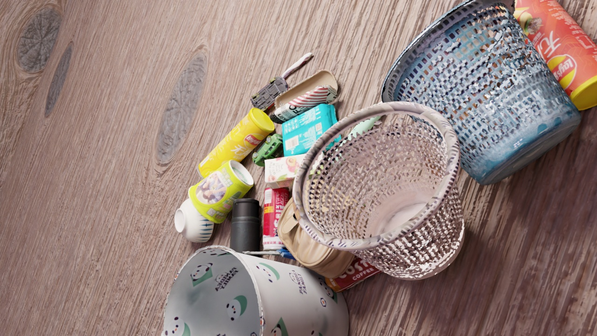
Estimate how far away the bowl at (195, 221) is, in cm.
105.1
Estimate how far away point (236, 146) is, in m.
0.99
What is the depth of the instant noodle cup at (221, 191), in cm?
99.6
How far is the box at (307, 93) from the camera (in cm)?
92.1
